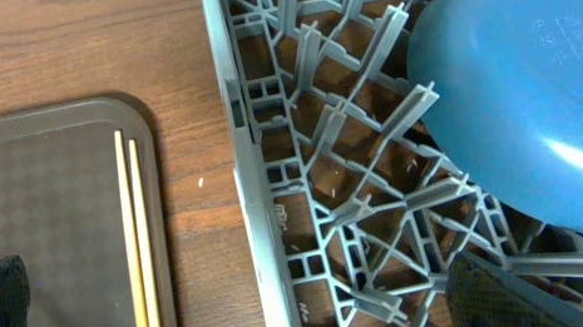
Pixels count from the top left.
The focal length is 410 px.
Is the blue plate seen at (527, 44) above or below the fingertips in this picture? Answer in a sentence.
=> In the picture, the blue plate seen at (527, 44) is above the fingertips.
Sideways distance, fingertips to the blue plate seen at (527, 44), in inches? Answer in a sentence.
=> The left/right displacement of the blue plate seen at (527, 44) relative to the tool tip is 6.1 in to the right.
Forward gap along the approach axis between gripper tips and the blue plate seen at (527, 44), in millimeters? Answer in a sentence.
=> The along-axis distance from the fingertips to the blue plate seen at (527, 44) works out to 151 mm.
